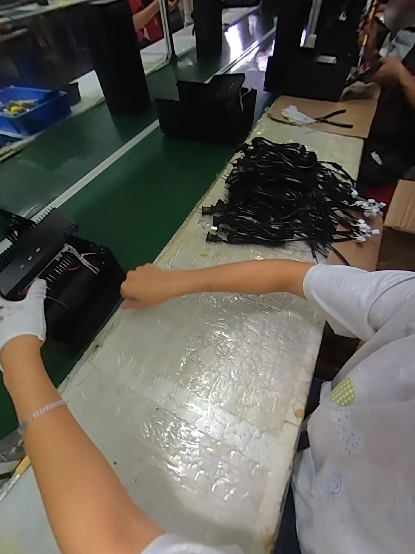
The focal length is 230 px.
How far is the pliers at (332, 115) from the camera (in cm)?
96.0
